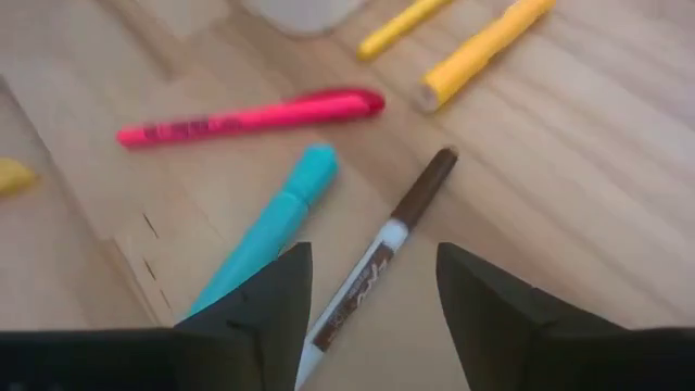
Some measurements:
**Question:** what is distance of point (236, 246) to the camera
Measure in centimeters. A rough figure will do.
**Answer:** Depth: 16 centimeters.

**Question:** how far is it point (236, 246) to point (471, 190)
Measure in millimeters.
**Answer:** Roughly 112 millimeters in a straight line.

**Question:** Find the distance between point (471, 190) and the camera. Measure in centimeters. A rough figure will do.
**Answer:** It's 17 centimeters away.

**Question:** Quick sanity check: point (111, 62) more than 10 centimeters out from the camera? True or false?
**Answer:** True

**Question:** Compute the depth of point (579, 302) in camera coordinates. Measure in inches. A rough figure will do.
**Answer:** It's 6 inches away.

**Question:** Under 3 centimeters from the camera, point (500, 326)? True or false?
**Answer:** False

